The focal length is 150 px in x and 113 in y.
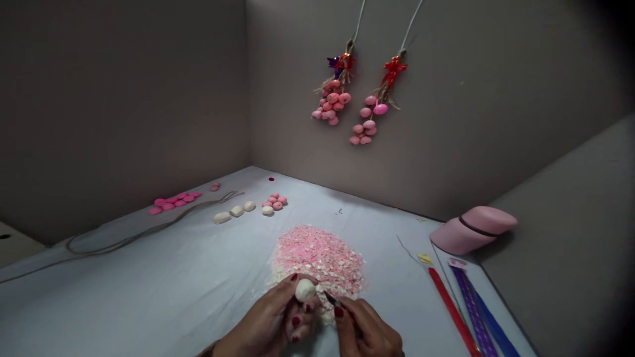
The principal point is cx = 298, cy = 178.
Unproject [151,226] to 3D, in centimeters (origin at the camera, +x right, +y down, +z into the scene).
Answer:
(-32.6, 14.0, 34.2)

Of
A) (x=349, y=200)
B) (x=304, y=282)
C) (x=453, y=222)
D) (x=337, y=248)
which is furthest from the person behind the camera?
(x=349, y=200)

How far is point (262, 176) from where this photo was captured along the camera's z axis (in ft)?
2.02

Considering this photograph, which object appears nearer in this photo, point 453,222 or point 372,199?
point 453,222

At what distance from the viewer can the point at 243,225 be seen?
379 mm

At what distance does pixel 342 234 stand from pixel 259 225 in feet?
0.70

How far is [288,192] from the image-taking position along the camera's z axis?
1.763 ft

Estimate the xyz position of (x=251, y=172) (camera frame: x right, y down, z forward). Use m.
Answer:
(-0.195, -0.034, 0.644)

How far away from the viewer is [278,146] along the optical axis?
2.048ft

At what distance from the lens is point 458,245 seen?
14.53 inches

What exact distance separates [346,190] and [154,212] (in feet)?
1.88

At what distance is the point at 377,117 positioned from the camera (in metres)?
0.42

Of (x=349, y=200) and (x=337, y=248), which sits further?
(x=349, y=200)

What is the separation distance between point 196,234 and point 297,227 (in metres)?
0.23

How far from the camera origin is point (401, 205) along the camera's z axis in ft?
1.72

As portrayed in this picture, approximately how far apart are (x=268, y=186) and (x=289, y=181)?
0.09 meters

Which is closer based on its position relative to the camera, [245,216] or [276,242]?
[276,242]

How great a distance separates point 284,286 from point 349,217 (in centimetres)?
30.4

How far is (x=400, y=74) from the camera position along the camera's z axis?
33.2 cm

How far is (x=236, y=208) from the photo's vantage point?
0.40 m

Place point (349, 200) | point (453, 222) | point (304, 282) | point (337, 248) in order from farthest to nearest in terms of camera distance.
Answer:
point (349, 200) → point (453, 222) → point (337, 248) → point (304, 282)

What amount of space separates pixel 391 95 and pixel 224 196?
0.55 meters

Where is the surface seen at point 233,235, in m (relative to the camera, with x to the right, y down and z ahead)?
(-0.148, 0.172, 0.349)
